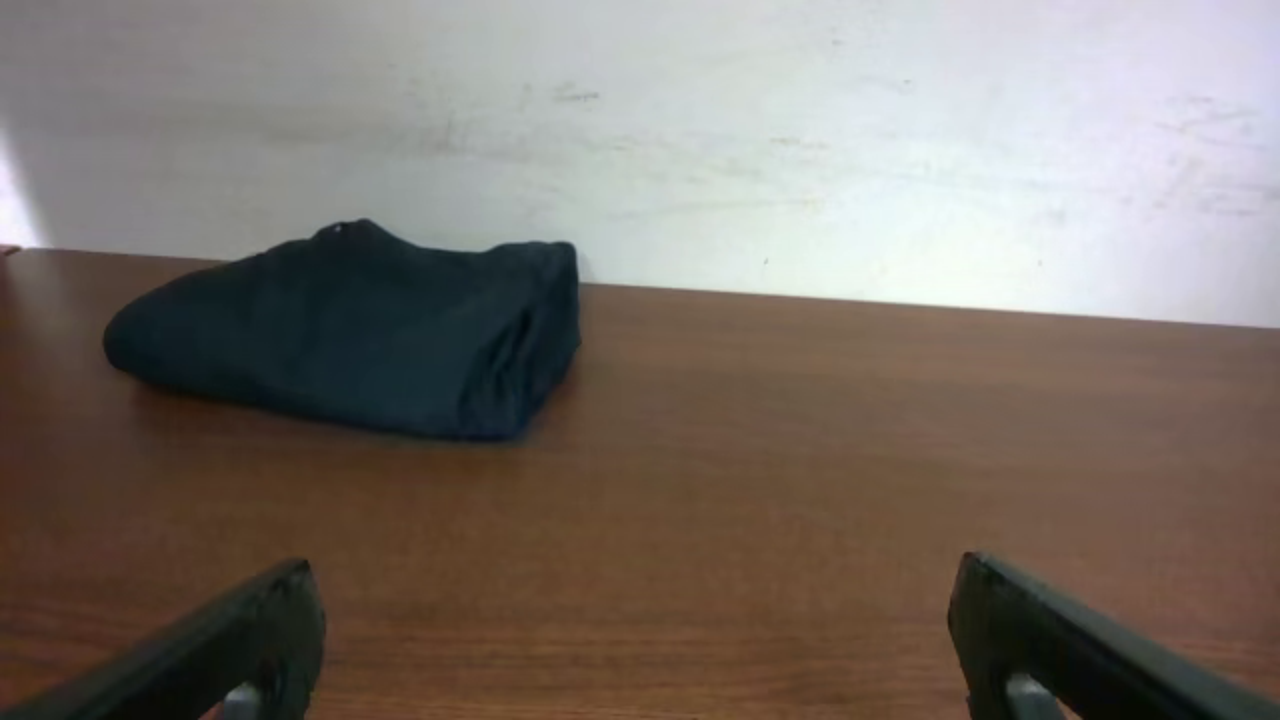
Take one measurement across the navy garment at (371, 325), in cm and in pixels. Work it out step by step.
Real span ≈ 28.3 cm
Edges: (138, 299), (574, 348)
Apparent span = sqrt((574 - 138)^2 + (348 - 299)^2) = 439 px
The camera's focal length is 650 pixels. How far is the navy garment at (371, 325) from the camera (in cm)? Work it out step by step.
Depth = focal length * real span / apparent span = 650 * 28.3 / 439 = 41.9 cm
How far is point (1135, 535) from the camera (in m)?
0.37
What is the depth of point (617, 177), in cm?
58.3
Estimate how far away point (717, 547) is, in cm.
33.8
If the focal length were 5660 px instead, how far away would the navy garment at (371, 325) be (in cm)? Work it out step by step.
Depth = focal length * real span / apparent span = 5660 * 28.3 / 439 = 364.9 cm
